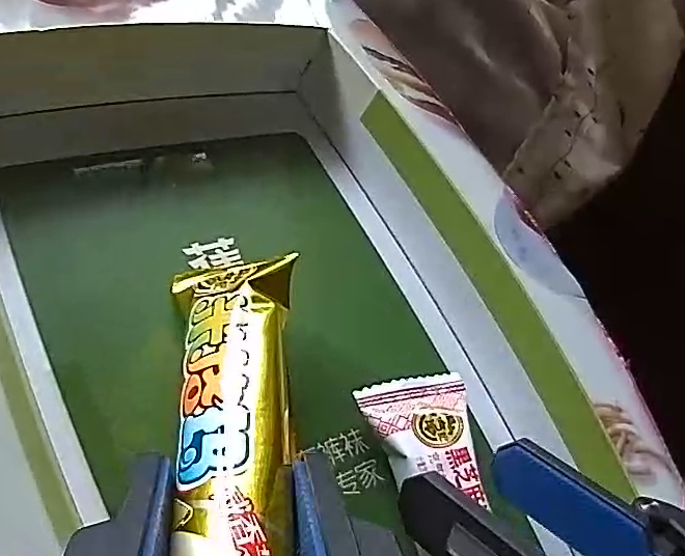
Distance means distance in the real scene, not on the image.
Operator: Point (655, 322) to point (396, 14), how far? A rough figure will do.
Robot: Best guess: 55 centimetres.
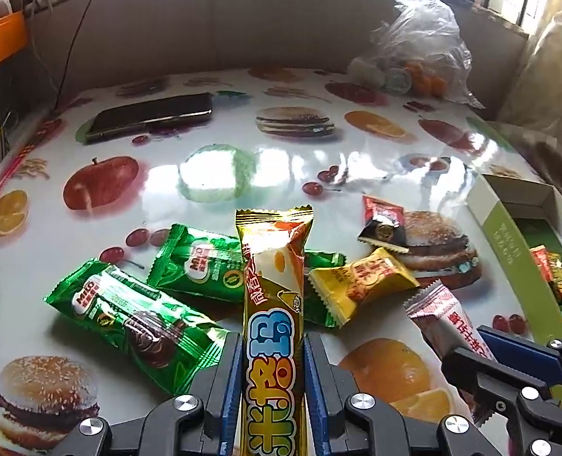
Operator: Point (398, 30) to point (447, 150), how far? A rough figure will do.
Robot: Best guess: 23 centimetres.
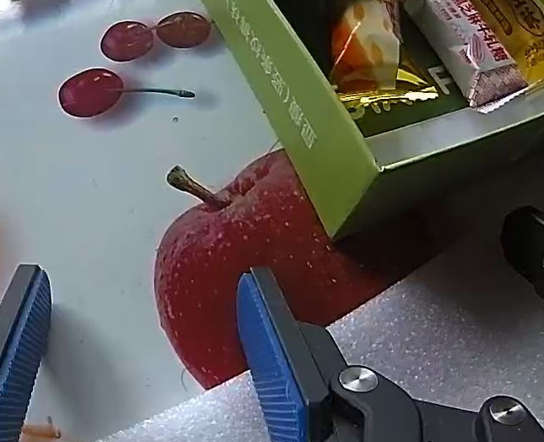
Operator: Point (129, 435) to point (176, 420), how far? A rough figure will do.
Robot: Best guess: 1 centimetre.
